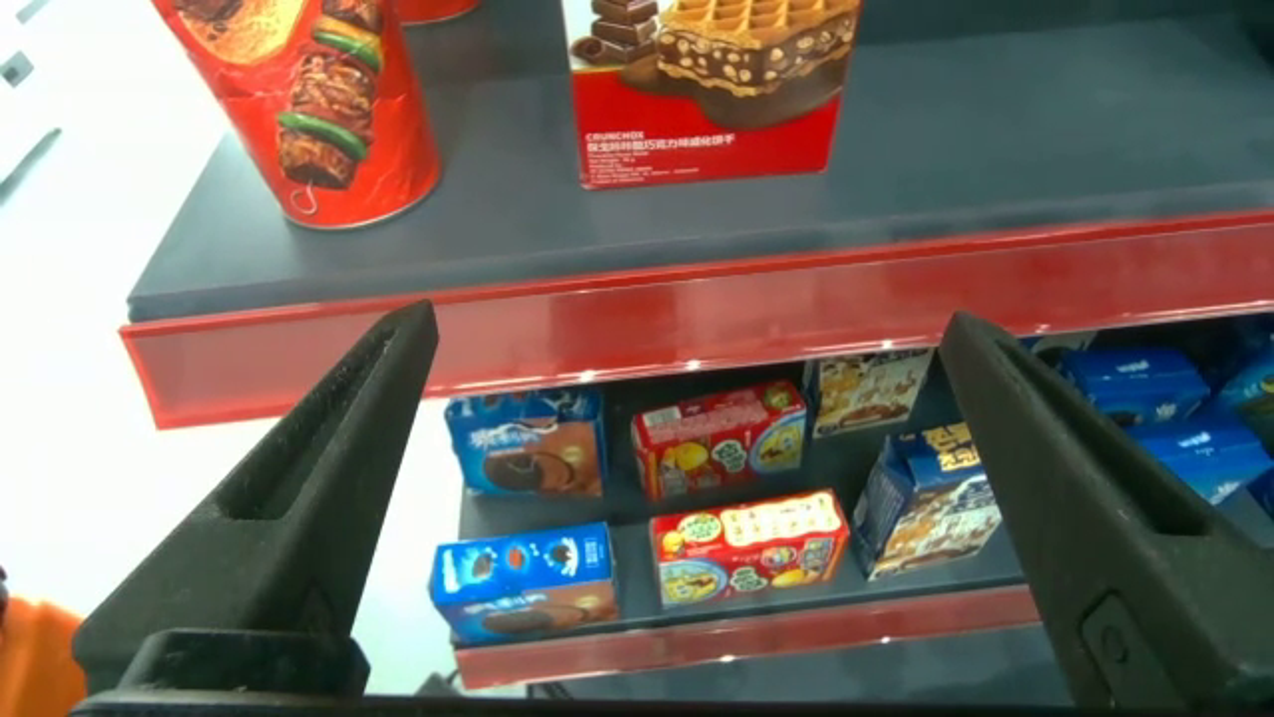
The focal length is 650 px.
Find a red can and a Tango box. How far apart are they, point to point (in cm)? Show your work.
Red can: pixel (303, 62), depth: about 20.9 cm
Tango box: pixel (705, 76), depth: about 22.4 cm
Gap across the image: about 13.2 cm
Depth gap = 22.4 - 20.9 = 1.5 cm
Straight-line distance = sqrt(gap across the image^2 + depth gap^2) = sqrt(13.2^2 + 1.5^2) = 13.3 cm
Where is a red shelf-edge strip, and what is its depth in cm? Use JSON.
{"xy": [626, 325], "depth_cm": 23.7}
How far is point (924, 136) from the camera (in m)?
0.271
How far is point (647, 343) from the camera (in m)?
0.240
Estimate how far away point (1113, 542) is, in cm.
7.9
